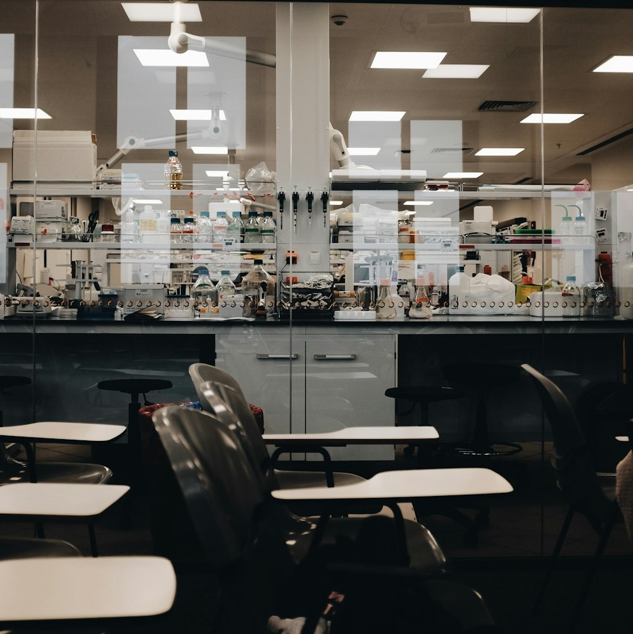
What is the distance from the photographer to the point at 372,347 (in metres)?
3.14

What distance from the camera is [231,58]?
12.8 ft

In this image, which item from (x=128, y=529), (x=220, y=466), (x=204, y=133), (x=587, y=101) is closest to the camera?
(x=220, y=466)

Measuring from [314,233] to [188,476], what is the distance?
2.87m

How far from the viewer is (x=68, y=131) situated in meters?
3.46

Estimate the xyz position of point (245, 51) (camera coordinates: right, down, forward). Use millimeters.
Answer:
(-442, -1661, 3820)

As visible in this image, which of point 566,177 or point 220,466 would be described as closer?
point 220,466

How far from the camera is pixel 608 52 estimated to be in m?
3.61

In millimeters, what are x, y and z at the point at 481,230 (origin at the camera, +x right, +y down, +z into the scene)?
(1000, -524, 3705)

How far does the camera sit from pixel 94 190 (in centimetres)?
362

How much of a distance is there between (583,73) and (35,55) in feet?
9.91

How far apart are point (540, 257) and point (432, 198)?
79 centimetres

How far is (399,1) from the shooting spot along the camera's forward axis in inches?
125

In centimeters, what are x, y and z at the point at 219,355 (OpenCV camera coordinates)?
(-50, 20, 314)

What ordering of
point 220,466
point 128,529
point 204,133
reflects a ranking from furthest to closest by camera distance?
point 204,133 → point 128,529 → point 220,466

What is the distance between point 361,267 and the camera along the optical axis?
3.67 metres

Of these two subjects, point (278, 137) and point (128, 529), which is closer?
point (128, 529)

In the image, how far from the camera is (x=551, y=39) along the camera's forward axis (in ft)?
11.1

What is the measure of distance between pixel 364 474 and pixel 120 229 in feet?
6.38

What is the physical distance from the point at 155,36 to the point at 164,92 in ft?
1.10

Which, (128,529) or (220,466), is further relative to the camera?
(128,529)

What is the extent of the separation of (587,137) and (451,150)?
33.2 inches

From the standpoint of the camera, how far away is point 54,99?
330cm
